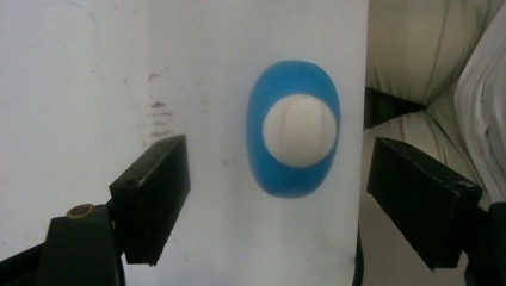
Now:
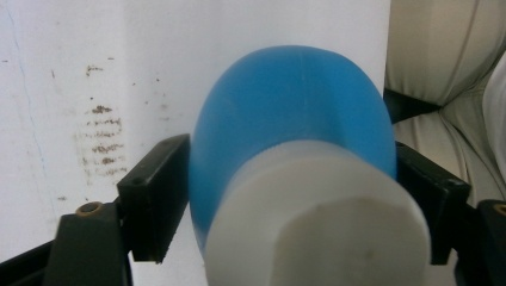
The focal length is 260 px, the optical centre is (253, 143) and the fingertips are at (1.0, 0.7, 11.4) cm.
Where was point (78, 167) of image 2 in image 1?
[139, 148]
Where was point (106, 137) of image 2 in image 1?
[161, 125]
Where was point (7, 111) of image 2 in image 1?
[91, 107]
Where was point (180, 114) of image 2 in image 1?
[215, 108]
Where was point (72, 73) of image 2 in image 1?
[138, 79]
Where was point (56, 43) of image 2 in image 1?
[129, 58]
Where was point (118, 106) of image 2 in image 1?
[170, 102]
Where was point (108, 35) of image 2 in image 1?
[165, 52]
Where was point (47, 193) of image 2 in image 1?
[115, 168]
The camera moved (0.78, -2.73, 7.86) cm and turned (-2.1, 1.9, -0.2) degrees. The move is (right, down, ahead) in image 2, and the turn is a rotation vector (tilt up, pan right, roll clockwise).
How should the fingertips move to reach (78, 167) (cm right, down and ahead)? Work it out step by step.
Same point in image 1: (139, 148)
Lens distortion: small
Without the rotation = (139, 148) rotated by (2.1, -1.9, 0.2) degrees = (129, 138)
Shift in x = 129 − 78 = 51 px
Pixels from centre = 129 − 253 = -124 px
Depth = (focal length × move right − pixels from centre × move ahead) ÷ shift = (260 × 0.78 − (-124) × 7.86) ÷ 51 = (202.8 − (-974.64)) ÷ 51 = 1177.44 ÷ 51 = 23.1 cm
Right of the camera ≈ -15.7 cm
Down from the camera ≈ 2.2 cm
From the fingertips = (right, down, depth) − fingertips = (-15.7, 2.2, 23.1) − (1.0, 0.7, 11.4) = (-16.7, 1.5, 11.7) cm
If I closed now, would that point be between the fingertips? no
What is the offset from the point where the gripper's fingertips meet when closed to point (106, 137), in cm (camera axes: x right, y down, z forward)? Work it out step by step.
Same point in image 1: (161, 125)
Lens distortion: small
Without the rotation = (161, 125) rotated by (2.1, -1.9, 0.2) degrees = (151, 115)
Shift in x = 151 − 106 = 45 px
Pixels from centre = 151 − 253 = -102 px
Depth = (focal length × move right − pixels from centre × move ahead) ÷ shift = (260 × 0.78 − (-102) × 7.86) ÷ 45 = (202.8 − (-801.72)) ÷ 45 = 1004.52 ÷ 45 = 22.3 cm
Right of the camera = (x − centre x) × depth ÷ focal length = (106 − 253) × 22.3 ÷ 260 = -12.6 cm
Down from the camera = (y − centre y) × depth ÷ focal length = (137 − 143) × 22.3 ÷ 260 = -0.5 cm
From the fingertips = (right, down, depth) − fingertips = (-12.6, -0.5, 22.3) − (1.0, 0.7, 11.4) = (-13.6, -1.2, 10.9) cm
If I closed now, would that point be between the fingertips? no
